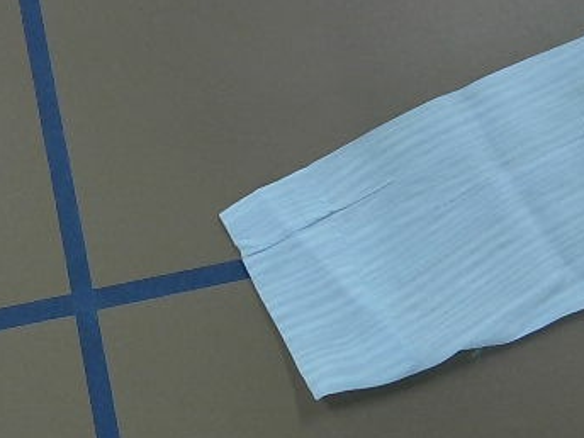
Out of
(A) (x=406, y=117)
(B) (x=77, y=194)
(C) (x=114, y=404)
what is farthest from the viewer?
(A) (x=406, y=117)

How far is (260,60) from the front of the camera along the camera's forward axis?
0.402 metres

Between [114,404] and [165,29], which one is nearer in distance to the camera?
[114,404]

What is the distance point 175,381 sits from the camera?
0.351 meters

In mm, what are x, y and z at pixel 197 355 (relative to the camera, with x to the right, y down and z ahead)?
(-43, 62, 356)

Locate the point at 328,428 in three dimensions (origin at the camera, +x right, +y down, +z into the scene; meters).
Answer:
(0.016, 0.094, 0.353)

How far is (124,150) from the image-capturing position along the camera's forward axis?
38.0cm

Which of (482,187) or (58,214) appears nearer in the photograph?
(58,214)

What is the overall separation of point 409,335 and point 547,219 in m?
0.090

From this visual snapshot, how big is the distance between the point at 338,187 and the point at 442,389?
106mm

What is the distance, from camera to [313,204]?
0.382 meters

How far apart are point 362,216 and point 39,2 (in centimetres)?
19.5

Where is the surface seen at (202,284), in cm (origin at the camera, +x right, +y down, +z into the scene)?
(-4.2, 3.1, 36.6)

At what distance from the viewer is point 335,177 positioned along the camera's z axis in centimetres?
38.7

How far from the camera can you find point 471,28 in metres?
0.420

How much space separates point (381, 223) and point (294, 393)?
91 millimetres

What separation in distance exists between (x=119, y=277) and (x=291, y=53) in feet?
0.468

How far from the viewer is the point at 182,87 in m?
0.393

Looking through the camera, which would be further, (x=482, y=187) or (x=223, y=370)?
(x=482, y=187)

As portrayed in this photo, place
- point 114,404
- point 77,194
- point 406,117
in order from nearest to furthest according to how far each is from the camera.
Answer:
point 114,404, point 77,194, point 406,117

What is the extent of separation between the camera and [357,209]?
1.257ft

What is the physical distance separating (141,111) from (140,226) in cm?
5.9

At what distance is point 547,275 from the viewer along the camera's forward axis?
383 mm
